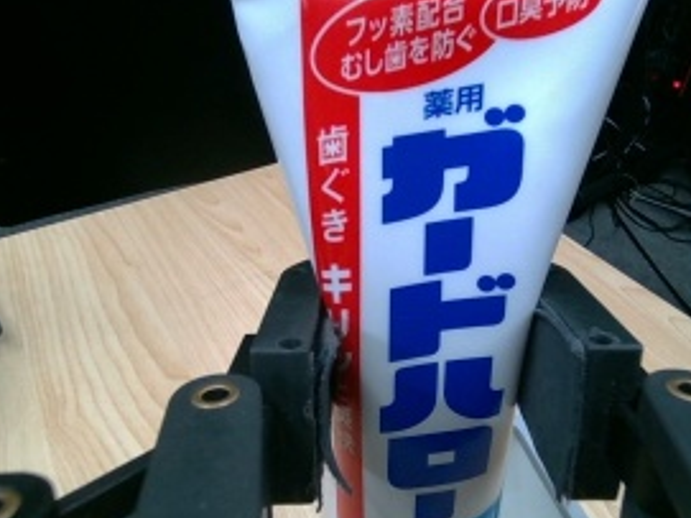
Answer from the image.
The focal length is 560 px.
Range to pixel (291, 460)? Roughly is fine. 8 centimetres
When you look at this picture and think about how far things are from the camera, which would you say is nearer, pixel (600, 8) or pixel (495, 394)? pixel (600, 8)
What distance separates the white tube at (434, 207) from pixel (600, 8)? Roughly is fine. 3 centimetres
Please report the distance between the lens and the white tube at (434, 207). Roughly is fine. 7 centimetres
